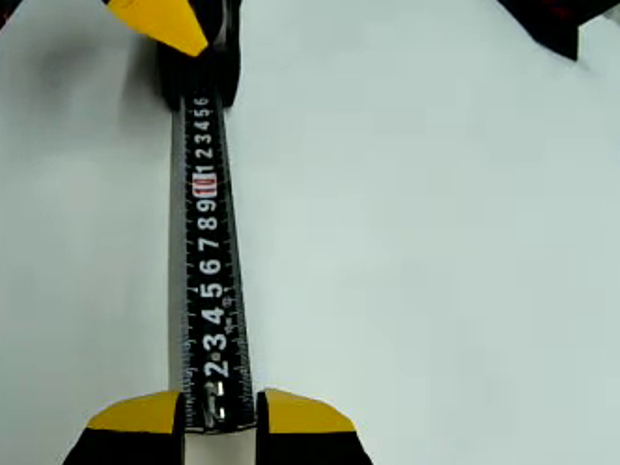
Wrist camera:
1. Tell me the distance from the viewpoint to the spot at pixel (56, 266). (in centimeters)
About 14.7cm.
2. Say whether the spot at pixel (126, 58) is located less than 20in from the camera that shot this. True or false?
True.
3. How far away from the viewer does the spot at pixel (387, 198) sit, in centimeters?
About 20.1cm.
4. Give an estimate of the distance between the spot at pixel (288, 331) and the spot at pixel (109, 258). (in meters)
About 0.083m.
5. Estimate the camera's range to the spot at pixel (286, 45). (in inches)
About 10.6in.
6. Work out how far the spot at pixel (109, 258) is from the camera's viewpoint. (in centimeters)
About 15.5cm.
